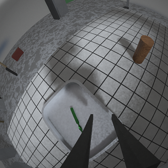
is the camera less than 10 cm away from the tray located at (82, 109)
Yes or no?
No
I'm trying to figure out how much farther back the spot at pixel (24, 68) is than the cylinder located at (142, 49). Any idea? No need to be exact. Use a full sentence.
How much farther the spot at pixel (24, 68) is than the cylinder located at (142, 49) from the camera: 156 cm.
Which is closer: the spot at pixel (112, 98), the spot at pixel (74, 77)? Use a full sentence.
Between the spot at pixel (112, 98) and the spot at pixel (74, 77), the one closer to the camera is the spot at pixel (112, 98).
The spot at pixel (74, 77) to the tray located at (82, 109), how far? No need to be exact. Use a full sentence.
The tray located at (82, 109) lies at a distance from the spot at pixel (74, 77) of about 9 cm.
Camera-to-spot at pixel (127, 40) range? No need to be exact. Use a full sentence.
From the viewpoint of this photo, the spot at pixel (127, 40) is 23 cm away.
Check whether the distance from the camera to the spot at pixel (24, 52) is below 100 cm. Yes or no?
No
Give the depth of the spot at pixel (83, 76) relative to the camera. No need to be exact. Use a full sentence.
From where the picture was taken, the spot at pixel (83, 76) is about 22 cm away.
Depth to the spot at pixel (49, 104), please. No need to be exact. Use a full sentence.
From where the picture was taken, the spot at pixel (49, 104) is about 21 cm away.
